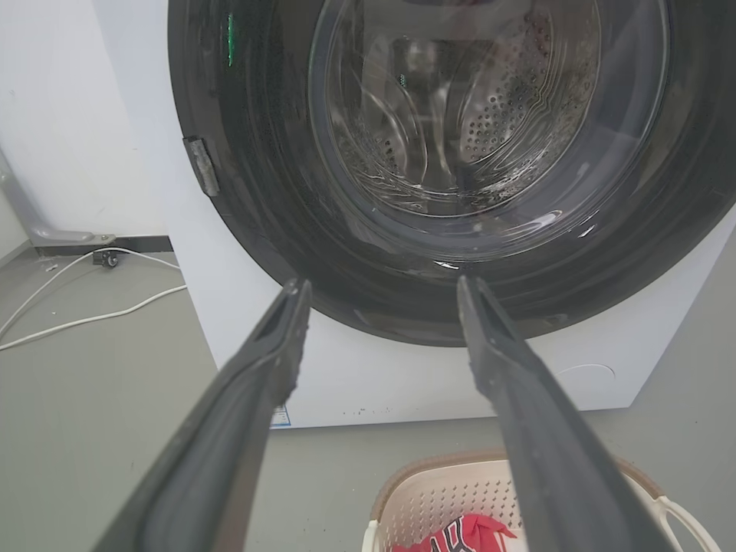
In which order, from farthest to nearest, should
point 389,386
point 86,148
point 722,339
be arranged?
point 86,148 → point 722,339 → point 389,386

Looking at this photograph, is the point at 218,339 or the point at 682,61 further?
the point at 218,339

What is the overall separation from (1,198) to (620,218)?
51.70 inches

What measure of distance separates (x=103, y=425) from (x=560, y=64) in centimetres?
83.3

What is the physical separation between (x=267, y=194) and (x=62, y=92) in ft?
2.775

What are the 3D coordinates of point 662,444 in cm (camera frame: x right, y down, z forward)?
(46.2, 26.7, 55.3)

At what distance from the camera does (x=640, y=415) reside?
0.594 metres

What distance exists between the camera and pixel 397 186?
15.79 inches

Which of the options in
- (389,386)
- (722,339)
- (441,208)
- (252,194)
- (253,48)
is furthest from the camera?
(722,339)

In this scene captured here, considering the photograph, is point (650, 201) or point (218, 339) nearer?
point (650, 201)

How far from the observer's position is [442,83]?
1.142 ft

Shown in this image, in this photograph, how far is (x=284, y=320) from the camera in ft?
0.298

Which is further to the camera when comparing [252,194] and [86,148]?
[86,148]

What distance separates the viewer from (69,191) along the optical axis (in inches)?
38.46

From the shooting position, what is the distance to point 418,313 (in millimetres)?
404

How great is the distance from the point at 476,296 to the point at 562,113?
365 millimetres

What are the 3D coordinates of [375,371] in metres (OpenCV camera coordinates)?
(0.010, 0.128, 0.509)

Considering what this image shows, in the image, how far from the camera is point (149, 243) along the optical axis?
1075 millimetres

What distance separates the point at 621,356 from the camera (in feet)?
1.648

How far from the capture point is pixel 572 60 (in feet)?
1.083

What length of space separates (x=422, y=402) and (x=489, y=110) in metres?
0.404

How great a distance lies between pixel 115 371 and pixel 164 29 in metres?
0.681

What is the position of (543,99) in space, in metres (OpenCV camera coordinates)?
(0.175, -0.178, 0.357)
